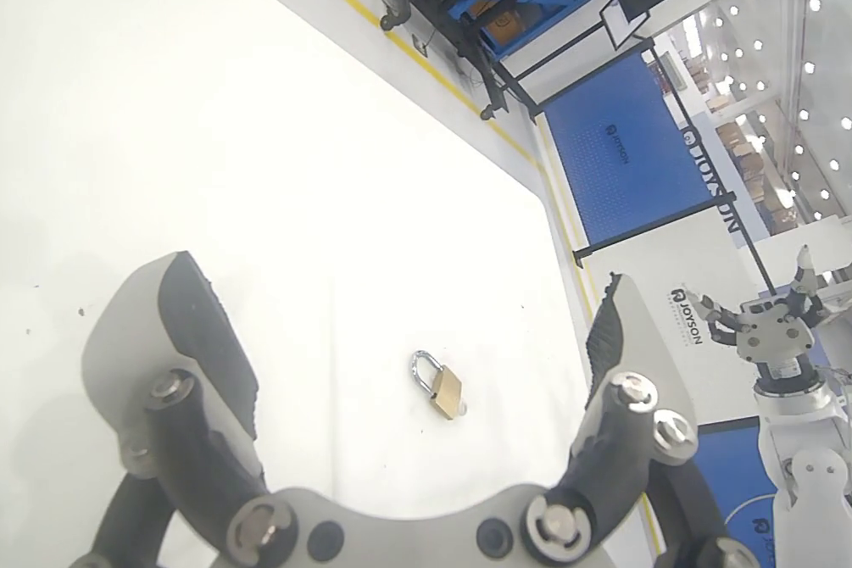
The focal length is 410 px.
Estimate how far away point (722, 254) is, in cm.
261.6
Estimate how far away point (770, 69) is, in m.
4.22
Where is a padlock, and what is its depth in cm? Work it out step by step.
Pixel: (444, 388)
Edge pixels: (417, 352), (462, 415)
Apparent size = sqrt((462 - 417)^2 + (415 - 352)^2) = 77 px
Real size ≈ 8.6 cm
Distance from the camera = focal length * real size / apparent size = 410 * 8.6 / 77 = 45.8 cm
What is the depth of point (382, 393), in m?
0.37
